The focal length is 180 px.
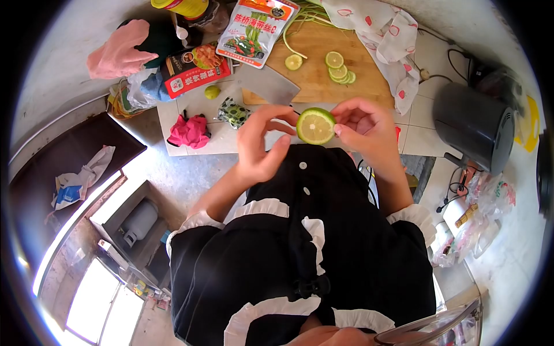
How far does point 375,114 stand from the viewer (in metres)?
0.19

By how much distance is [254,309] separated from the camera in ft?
0.44

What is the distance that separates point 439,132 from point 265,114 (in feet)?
2.23

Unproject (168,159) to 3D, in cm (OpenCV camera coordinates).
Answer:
(-116.5, -15.7, 155.3)

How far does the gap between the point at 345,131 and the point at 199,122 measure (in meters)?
0.47

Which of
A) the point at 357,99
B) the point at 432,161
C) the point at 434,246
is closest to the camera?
the point at 357,99

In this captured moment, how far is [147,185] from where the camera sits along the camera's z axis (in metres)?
1.77

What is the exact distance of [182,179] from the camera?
1755 mm

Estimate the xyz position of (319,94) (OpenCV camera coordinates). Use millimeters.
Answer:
(105, -230, 461)

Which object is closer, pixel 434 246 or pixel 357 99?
pixel 357 99

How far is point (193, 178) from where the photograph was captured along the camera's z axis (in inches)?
68.18

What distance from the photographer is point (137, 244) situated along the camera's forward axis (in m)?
1.72

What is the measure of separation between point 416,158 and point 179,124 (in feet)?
3.51

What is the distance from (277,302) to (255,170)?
0.524 ft

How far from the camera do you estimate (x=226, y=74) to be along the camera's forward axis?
437 millimetres

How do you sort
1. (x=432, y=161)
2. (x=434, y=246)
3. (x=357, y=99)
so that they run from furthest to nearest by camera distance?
1. (x=434, y=246)
2. (x=432, y=161)
3. (x=357, y=99)

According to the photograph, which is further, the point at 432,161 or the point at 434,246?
the point at 434,246

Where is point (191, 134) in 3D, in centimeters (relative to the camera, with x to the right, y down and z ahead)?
(-28.5, -12.7, 49.6)

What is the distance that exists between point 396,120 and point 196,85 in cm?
63.8

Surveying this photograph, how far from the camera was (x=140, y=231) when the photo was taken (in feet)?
5.50

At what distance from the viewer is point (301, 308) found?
0.14m

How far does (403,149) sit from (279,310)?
0.65 m
